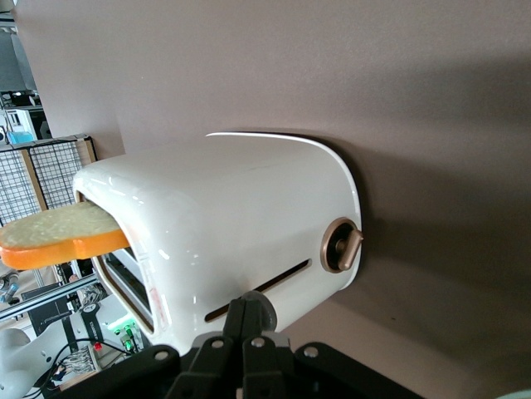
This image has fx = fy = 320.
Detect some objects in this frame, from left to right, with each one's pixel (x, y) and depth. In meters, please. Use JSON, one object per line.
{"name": "black wire mesh panel", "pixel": [17, 199], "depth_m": 0.818}
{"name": "black wire mesh panel", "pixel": [55, 165], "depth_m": 0.843}
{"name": "bread slice", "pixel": [82, 230], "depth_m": 0.204}
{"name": "white toaster", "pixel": [208, 222], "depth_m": 0.167}

